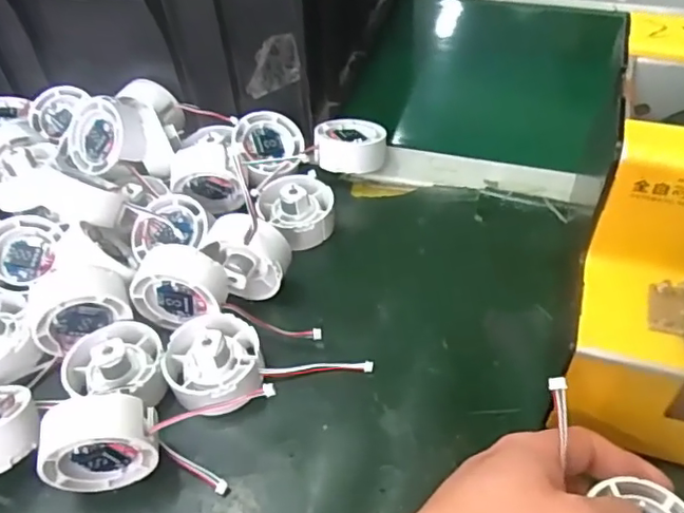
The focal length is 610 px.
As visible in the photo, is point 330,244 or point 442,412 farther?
point 330,244

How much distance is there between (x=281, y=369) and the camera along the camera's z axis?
35.5cm

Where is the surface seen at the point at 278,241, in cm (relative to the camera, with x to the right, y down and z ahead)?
(-3.9, -0.9, 37.6)

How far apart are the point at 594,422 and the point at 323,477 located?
0.447ft

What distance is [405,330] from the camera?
371 millimetres

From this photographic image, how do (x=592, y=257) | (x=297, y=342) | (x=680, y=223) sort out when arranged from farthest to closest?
(x=297, y=342), (x=592, y=257), (x=680, y=223)

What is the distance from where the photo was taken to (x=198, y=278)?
351mm

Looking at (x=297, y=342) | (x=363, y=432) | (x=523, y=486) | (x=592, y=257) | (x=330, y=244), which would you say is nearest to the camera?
(x=523, y=486)

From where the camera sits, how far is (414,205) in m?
0.450

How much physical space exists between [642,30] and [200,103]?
12.80 inches

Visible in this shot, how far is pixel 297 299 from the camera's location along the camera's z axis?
40.0cm

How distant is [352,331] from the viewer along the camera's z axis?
37.5 centimetres

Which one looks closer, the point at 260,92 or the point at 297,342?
the point at 297,342

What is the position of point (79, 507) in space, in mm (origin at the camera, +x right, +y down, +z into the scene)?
(-134, 128, 312)

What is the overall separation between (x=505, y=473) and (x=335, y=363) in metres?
0.148

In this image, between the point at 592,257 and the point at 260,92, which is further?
the point at 260,92

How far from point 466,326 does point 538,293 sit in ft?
0.173

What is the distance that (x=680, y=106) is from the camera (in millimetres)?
313

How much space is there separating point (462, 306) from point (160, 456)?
0.195 meters

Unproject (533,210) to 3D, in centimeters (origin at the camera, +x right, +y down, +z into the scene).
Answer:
(13.5, -3.2, 42.9)

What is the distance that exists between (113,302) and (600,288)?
10.46 inches

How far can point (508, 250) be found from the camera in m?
0.408

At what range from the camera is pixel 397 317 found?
0.380m
